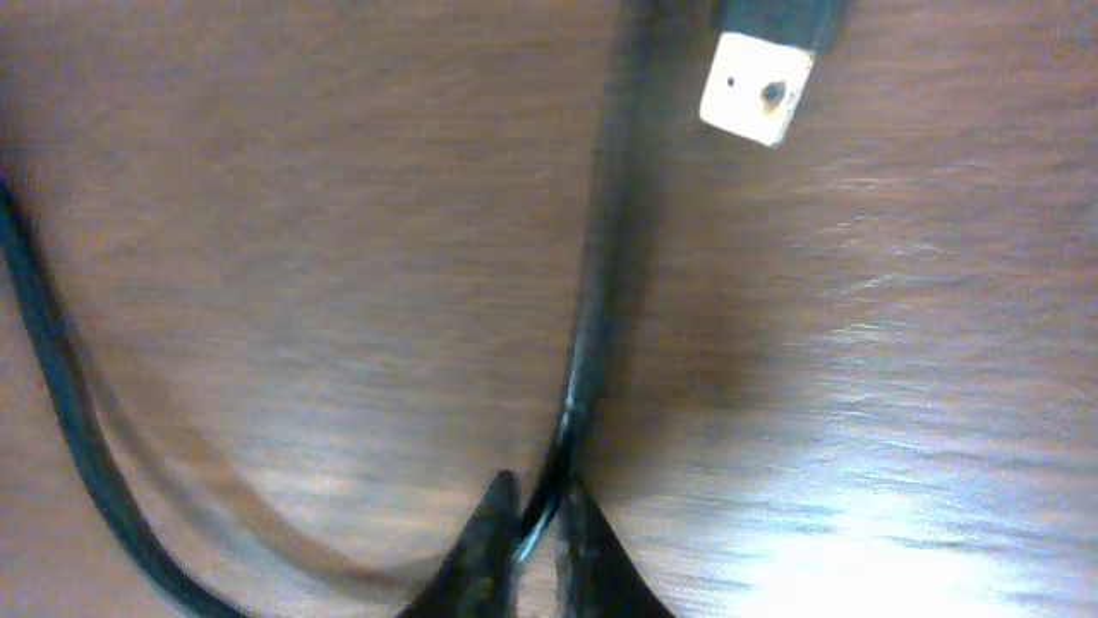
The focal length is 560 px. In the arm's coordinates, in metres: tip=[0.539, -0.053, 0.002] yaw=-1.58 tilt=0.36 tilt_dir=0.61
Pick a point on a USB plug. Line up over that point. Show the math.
USB plug: pixel (776, 31)
Where the gripper would land: (554, 485)
Gap right in the picture ≈ 0.034 m
Gap up in the picture ≈ 0.077 m
Picture right, in the arm's axes = (cos(yaw), sin(yaw)) = (cos(-1.58), sin(-1.58)) = (-0.009, -1.000)
Picture up, in the arm's axes = (-sin(yaw), cos(yaw)) = (1.000, -0.009)
Move = gap right × picture right + gap up × picture up = 0.034 × (-0.009, -1.000) + 0.077 × (1.000, -0.009) = (0.077, -0.035) m
Goal = tip + move = (0.539, -0.053) + (0.077, -0.035) = (0.616, -0.088) m
Distance to move = √(0.077² + (-0.035)²) = 0.085 m
Already lined up (within 0.02 m)? 0.085 ≥ 0.02, so no
